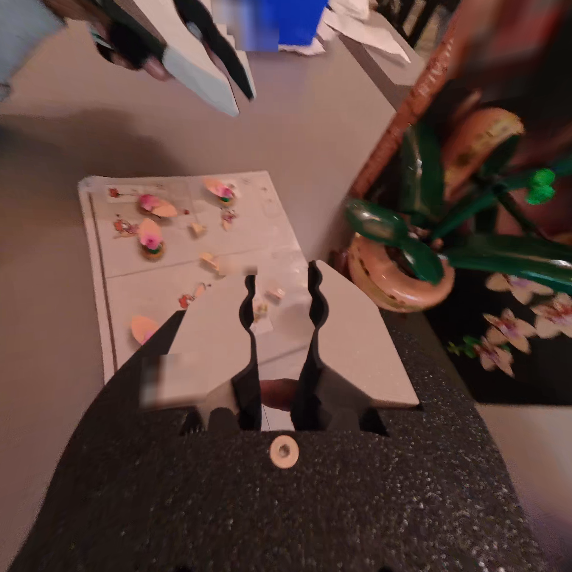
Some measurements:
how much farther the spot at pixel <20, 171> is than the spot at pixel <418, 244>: 59 mm
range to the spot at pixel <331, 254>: 241 mm
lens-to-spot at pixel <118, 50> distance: 170 mm
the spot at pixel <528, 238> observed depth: 141 mm
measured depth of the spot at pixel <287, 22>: 368 mm
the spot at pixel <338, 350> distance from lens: 77 mm
